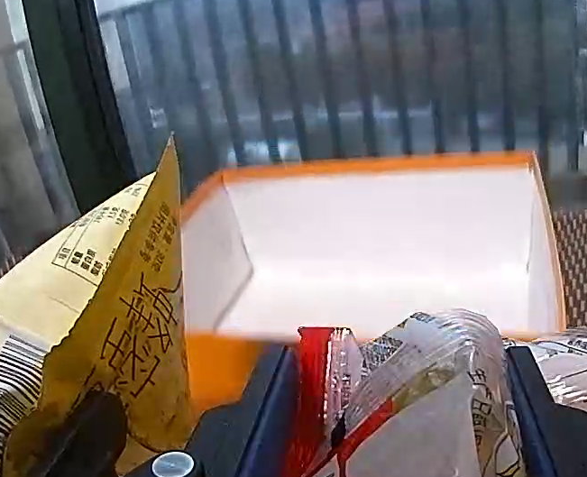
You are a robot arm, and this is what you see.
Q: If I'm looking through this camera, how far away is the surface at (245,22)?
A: 0.722 m from the camera.
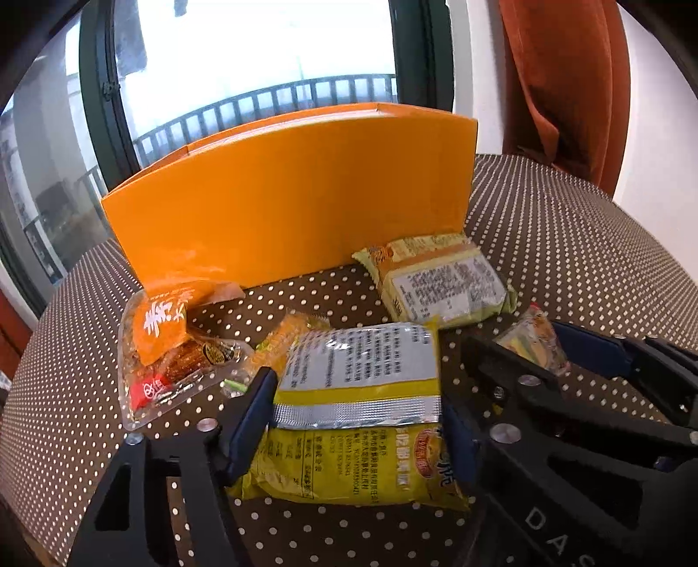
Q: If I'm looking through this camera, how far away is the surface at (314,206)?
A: 0.174 m from the camera.
